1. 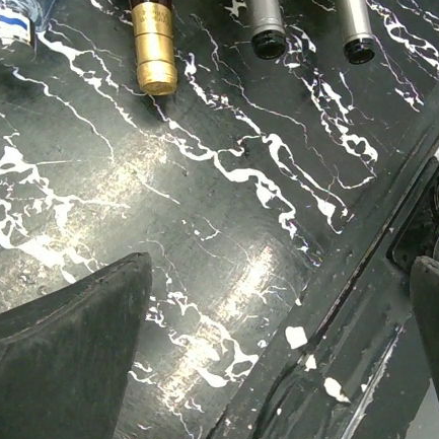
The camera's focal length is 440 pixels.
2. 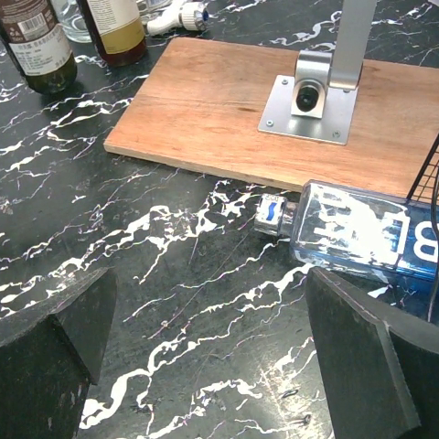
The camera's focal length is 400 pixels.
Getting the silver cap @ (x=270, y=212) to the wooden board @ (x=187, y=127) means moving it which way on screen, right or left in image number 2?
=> Left.
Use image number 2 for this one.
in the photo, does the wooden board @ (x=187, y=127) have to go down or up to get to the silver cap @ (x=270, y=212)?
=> Down.
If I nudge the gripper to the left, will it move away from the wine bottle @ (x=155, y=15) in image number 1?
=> No.
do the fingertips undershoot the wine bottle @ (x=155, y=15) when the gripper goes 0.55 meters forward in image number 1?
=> No.
